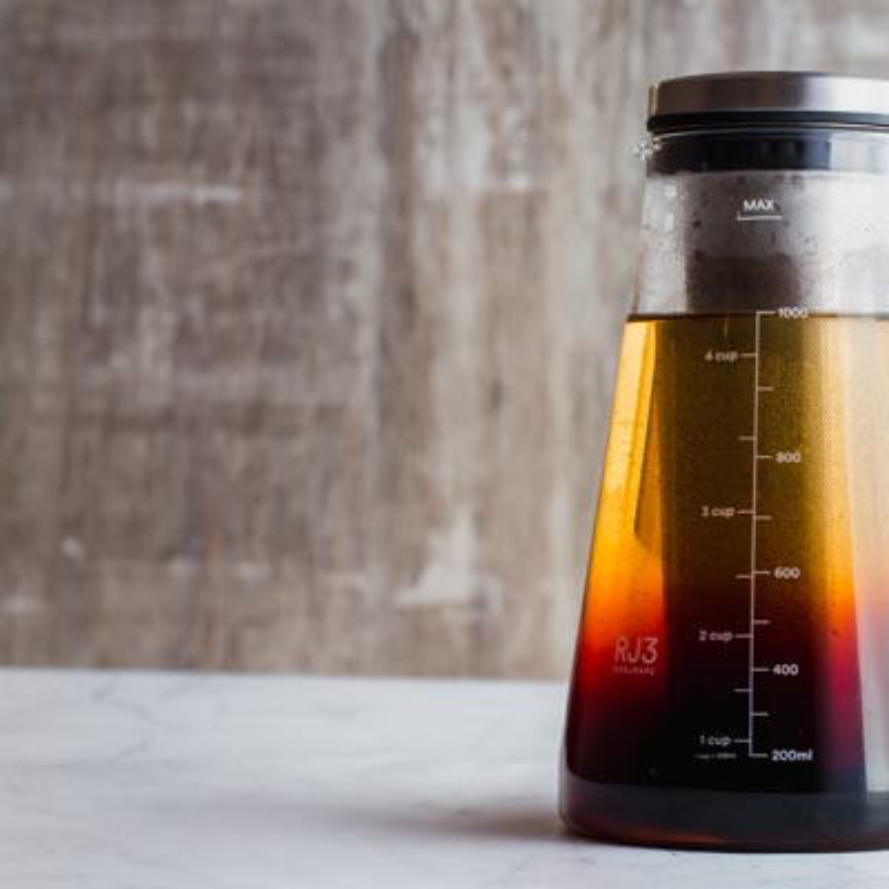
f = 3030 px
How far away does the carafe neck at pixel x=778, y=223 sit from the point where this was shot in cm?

82.9

